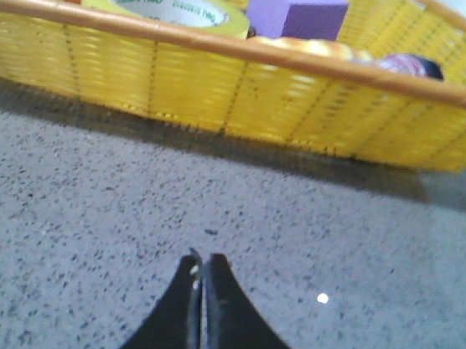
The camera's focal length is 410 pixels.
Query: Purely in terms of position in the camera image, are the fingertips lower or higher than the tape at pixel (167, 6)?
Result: Lower
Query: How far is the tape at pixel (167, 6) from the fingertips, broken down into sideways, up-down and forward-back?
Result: 1.0 in to the left, 3.1 in up, 9.4 in forward
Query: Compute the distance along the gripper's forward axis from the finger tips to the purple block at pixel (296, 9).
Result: Approx. 10.1 in
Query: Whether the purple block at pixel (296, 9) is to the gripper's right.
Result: Yes
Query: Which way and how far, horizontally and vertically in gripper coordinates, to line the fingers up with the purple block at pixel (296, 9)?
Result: 3.1 in to the right, 3.0 in up
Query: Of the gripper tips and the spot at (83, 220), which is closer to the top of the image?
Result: The spot at (83, 220)
